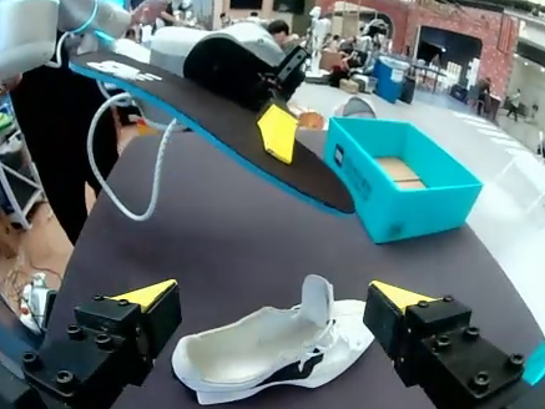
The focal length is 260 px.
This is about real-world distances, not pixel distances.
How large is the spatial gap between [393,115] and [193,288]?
13.319 ft

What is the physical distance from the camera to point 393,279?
45.2cm

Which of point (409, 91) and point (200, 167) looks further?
point (409, 91)

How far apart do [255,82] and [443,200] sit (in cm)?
46.9

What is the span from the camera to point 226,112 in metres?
0.183

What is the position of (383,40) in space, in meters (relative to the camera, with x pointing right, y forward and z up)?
(2.795, 5.210, 4.073)

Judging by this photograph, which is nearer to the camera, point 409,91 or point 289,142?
point 289,142

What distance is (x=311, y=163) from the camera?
0.213 m

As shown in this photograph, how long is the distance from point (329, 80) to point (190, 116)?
4.901m

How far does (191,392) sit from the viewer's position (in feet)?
0.920

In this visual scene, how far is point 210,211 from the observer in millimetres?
577

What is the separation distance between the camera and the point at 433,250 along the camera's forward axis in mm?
513

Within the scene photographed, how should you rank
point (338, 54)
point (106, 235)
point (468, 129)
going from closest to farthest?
point (106, 235) → point (468, 129) → point (338, 54)

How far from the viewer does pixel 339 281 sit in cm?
45.1

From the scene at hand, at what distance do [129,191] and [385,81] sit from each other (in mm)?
4631

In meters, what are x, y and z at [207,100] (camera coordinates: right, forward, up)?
(-0.050, 0.184, 0.079)

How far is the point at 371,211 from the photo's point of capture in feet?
1.751

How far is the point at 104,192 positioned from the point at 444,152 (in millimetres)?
927

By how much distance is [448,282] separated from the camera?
44.1 cm

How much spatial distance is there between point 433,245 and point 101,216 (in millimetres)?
779

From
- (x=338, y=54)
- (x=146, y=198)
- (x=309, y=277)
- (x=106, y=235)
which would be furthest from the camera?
(x=338, y=54)

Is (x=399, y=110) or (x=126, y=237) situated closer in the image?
(x=126, y=237)

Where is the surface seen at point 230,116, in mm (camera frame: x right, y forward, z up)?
(-31, 181, 64)
